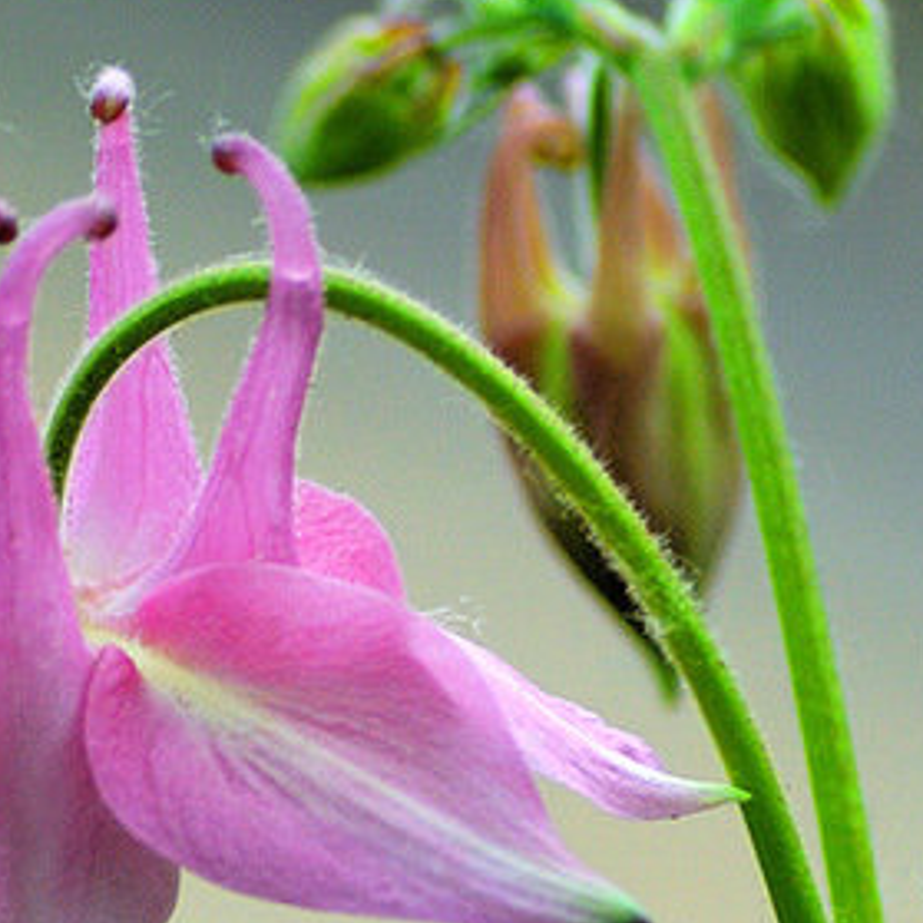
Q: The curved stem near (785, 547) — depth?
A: I'd estimate 0.229 metres.
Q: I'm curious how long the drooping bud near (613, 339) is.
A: My estimate is 0.026 metres.
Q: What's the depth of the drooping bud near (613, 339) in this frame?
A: Close to 0.237 metres.
